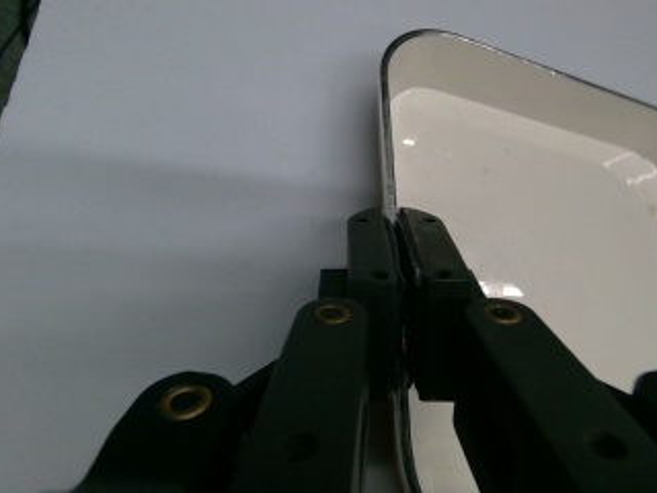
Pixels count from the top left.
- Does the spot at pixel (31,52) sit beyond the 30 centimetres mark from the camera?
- No.
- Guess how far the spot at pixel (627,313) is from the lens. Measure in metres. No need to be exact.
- 0.13 metres.
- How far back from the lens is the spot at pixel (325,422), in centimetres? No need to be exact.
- 5 centimetres.
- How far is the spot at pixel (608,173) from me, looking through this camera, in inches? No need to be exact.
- 6 inches.
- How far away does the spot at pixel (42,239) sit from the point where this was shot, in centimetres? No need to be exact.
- 9 centimetres.
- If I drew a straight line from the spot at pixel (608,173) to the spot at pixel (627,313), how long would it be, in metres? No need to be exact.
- 0.06 metres.
